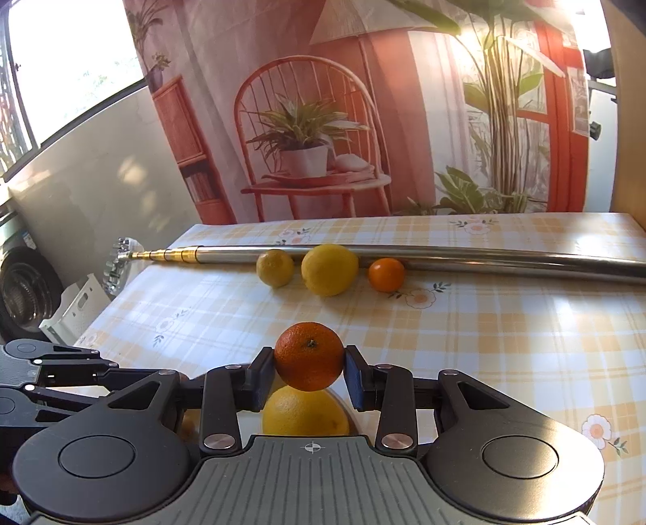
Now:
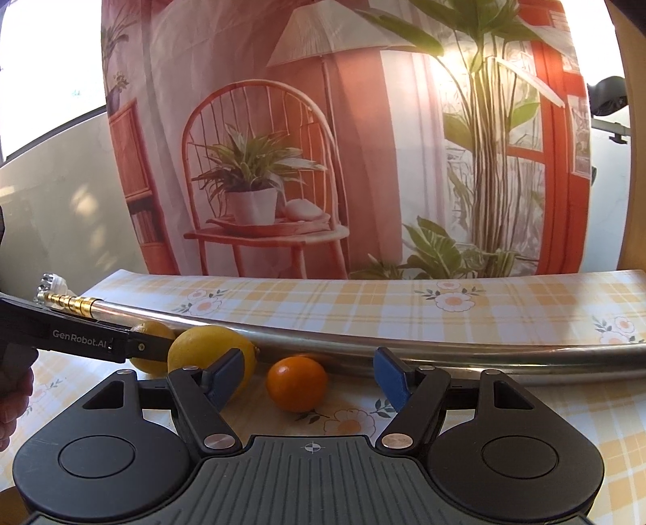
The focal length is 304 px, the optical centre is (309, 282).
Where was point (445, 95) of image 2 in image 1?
[464, 68]
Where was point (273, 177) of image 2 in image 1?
[324, 137]
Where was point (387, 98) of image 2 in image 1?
[416, 70]
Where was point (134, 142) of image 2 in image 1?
[184, 113]
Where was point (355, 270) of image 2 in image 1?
[398, 211]
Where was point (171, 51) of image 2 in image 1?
[212, 32]
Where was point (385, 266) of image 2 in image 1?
[422, 207]
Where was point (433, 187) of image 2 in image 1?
[458, 142]
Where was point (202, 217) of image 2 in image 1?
[257, 174]
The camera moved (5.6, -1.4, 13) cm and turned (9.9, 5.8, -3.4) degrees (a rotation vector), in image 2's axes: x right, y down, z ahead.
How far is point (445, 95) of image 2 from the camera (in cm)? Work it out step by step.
Match in image 1: (464, 68)
Lens distortion: too large to triangulate
Depth by eye ≈ 40.3 cm
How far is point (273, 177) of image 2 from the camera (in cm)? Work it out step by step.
Match in image 1: (324, 137)
Lens distortion: too large to triangulate
Depth by eye ≈ 61.4 cm
